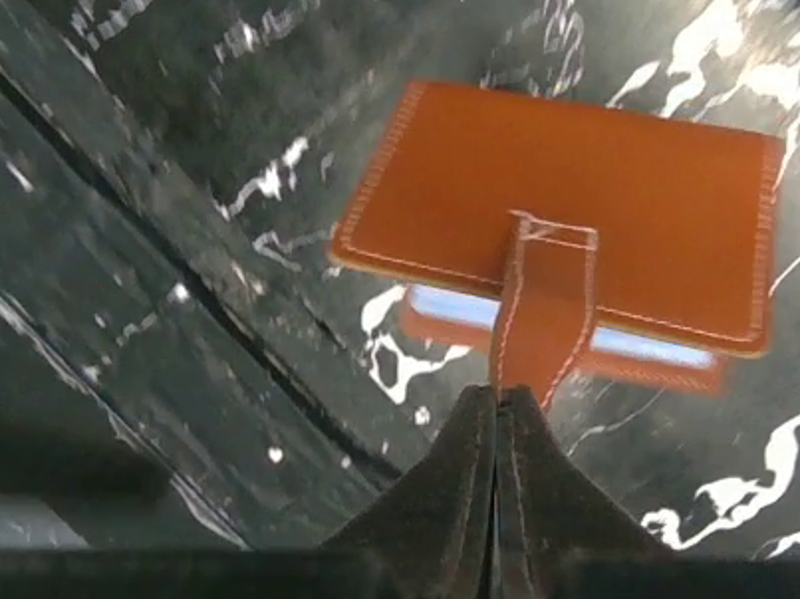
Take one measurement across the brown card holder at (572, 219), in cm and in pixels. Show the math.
Real size ≈ 10.3 cm
Edges: (343, 219), (767, 284)
Apparent size = √((767 − 343)² + (284 − 219)²) = 429 px
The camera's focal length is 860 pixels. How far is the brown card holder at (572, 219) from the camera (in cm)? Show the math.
Depth = focal length × real size ÷ apparent size = 860 × 10.3 ÷ 429 = 20.6 cm
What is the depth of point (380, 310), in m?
0.339
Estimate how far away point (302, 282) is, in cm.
33.8
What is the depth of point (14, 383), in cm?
35.8
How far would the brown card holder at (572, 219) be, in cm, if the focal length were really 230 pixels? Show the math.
Depth = focal length × real size ÷ apparent size = 230 × 10.3 ÷ 429 = 5.5 cm
